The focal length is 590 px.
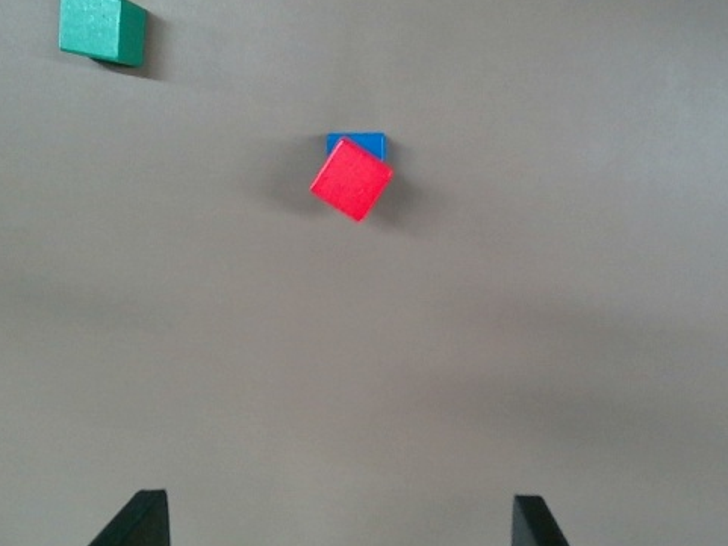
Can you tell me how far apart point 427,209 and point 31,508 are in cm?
54.3

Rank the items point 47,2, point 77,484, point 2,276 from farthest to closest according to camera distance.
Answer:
point 77,484, point 2,276, point 47,2

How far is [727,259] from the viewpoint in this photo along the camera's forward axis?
22.16 inches

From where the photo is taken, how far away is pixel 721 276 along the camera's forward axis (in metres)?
0.567

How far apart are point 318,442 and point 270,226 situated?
0.234 m

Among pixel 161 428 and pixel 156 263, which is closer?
pixel 156 263

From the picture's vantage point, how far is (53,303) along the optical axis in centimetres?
59.0

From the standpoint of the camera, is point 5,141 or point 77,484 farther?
point 77,484

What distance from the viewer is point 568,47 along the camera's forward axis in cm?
52.4

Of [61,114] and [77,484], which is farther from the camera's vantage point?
[77,484]

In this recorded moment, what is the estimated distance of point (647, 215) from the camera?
1.823 feet

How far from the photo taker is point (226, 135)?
0.550 meters

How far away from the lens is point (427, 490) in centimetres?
62.9

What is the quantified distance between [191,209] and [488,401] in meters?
0.354

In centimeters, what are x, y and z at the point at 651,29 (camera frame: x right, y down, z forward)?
(25.7, -21.8, 51.8)

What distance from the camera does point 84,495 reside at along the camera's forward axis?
0.640 metres

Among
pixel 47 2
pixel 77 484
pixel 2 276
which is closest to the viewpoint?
pixel 47 2

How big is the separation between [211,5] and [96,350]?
0.351 m

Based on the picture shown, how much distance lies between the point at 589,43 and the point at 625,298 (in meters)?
0.245

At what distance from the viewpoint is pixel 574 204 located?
0.555m

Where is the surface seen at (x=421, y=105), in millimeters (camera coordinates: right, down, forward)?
(53, -153, 539)

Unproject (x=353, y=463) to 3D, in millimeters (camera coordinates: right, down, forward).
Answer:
(-11, 205, 623)

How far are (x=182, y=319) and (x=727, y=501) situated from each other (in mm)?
623
